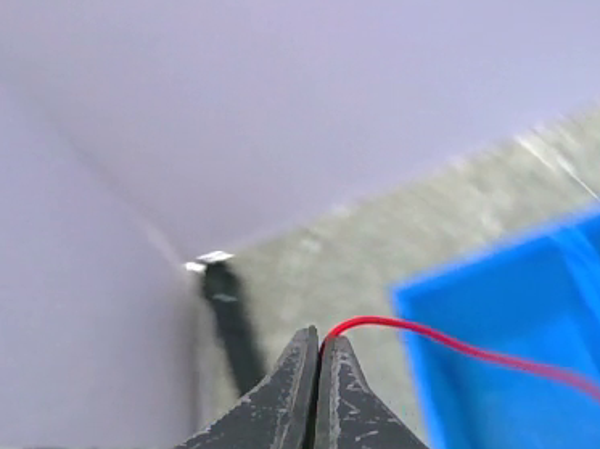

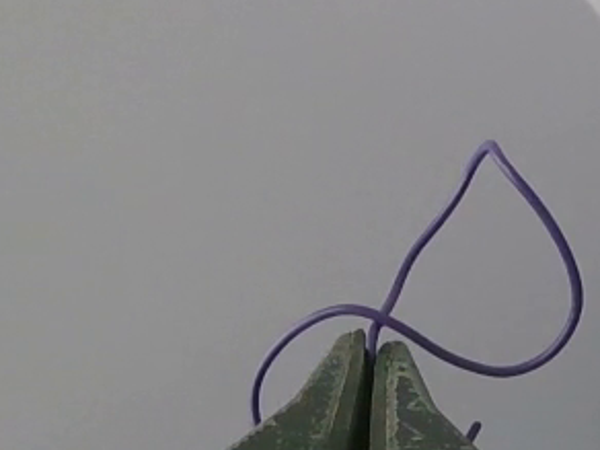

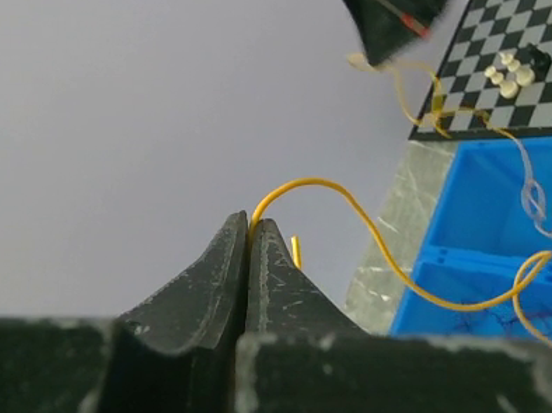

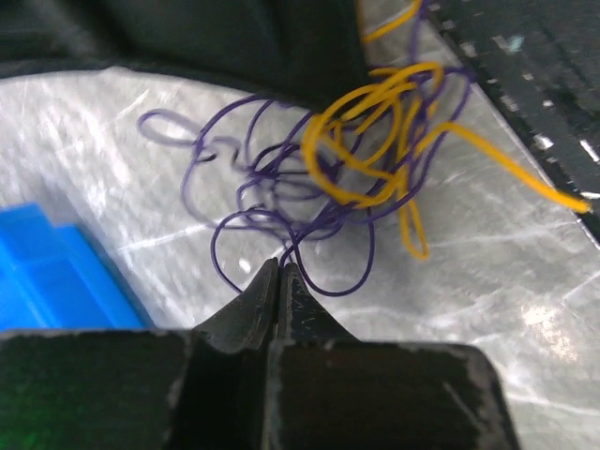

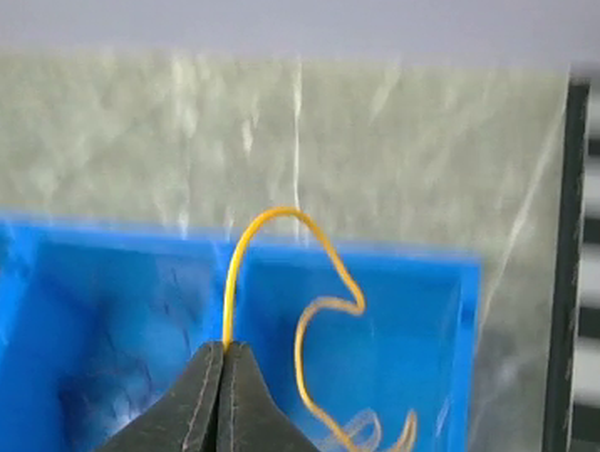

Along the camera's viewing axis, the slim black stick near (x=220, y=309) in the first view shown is 28 inches out.
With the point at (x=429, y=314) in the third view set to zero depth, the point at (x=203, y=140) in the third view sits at 5 inches.
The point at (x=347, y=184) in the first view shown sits 31 inches from the camera.
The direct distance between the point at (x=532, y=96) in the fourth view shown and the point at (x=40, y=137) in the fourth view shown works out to 12 inches.
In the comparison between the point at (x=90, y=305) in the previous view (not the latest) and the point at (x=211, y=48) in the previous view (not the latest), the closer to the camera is the point at (x=211, y=48) in the previous view (not the latest).
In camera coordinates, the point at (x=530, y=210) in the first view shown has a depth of 26 inches.
